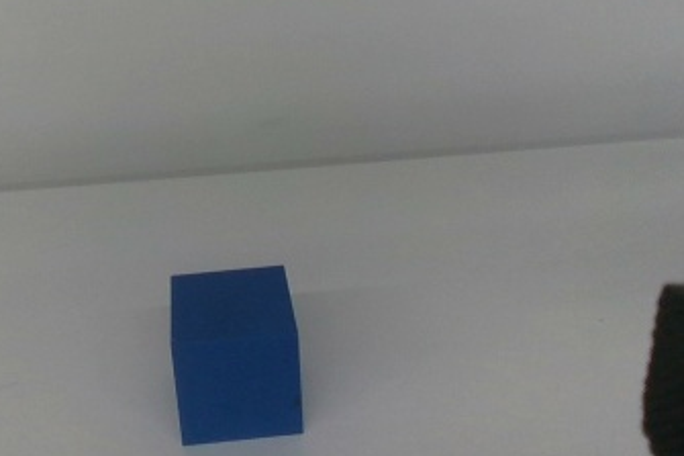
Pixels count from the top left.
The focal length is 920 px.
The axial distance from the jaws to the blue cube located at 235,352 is 7.9 inches.
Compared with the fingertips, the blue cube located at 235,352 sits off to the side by 0.3 inches left.
